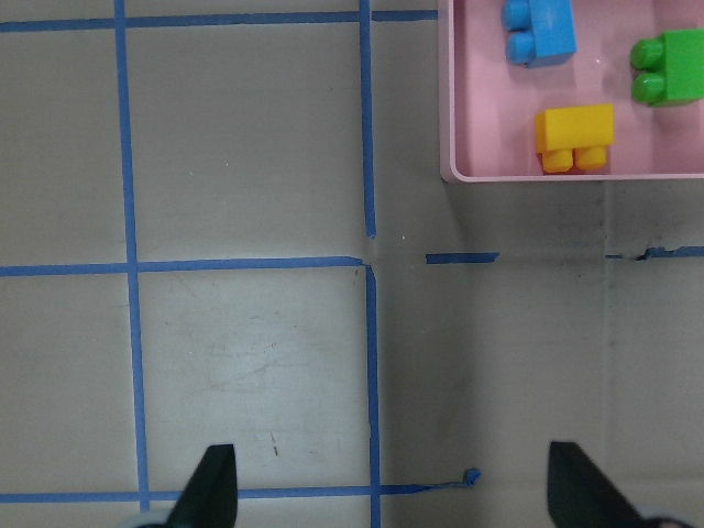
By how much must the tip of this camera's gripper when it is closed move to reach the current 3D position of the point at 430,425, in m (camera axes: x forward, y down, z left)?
(0.363, 0.106, -0.065)

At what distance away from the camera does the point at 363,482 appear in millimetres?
527

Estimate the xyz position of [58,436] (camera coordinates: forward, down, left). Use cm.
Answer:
(52.3, 17.5, 30.4)

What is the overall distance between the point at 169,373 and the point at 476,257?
0.332m

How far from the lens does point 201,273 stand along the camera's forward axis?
1.683ft

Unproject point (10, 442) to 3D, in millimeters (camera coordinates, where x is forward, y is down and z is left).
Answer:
(523, 182, 355)

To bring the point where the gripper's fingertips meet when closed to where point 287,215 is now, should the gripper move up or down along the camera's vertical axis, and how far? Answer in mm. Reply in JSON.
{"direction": "up", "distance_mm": 109}

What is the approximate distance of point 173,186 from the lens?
0.508m

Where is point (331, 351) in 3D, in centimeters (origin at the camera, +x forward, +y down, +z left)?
(51.8, 8.7, 2.4)

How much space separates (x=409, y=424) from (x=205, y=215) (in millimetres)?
296

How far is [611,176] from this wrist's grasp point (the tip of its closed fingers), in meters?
0.336

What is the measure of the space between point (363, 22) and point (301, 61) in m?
0.071

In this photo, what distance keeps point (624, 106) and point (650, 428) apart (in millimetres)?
328

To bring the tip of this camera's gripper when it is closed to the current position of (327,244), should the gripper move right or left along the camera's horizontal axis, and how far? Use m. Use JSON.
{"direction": "left", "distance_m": 0.040}

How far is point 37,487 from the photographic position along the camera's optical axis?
52.7 cm

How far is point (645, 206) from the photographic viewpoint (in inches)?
20.07

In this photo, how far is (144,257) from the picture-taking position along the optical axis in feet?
1.680

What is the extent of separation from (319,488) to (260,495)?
6.2 centimetres

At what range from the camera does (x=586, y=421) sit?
52.3 centimetres

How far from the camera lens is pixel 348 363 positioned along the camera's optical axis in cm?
51.9

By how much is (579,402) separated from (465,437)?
0.398ft

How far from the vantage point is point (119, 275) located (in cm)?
51.3
